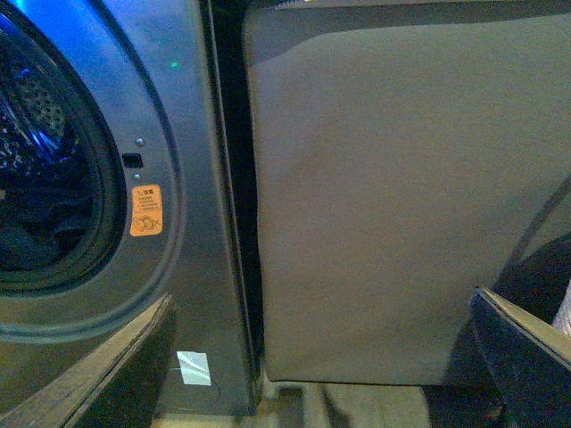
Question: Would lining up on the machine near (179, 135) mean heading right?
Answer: no

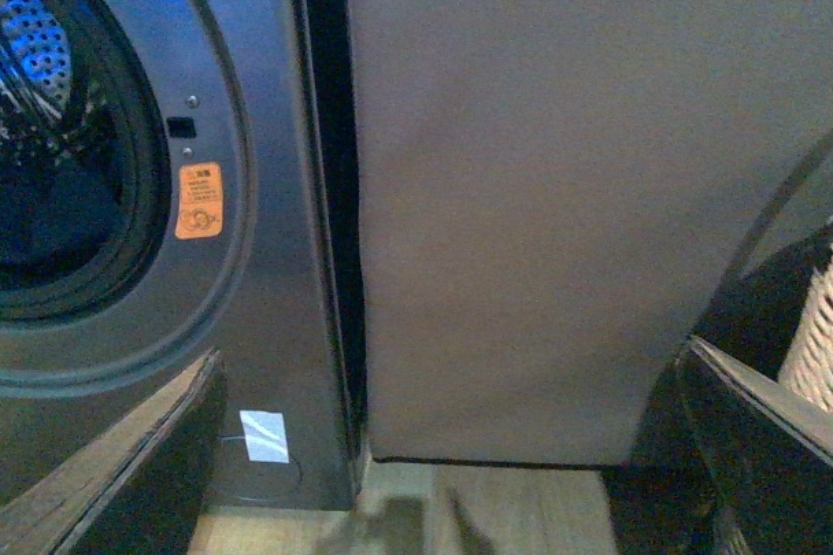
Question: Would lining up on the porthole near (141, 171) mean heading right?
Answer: no

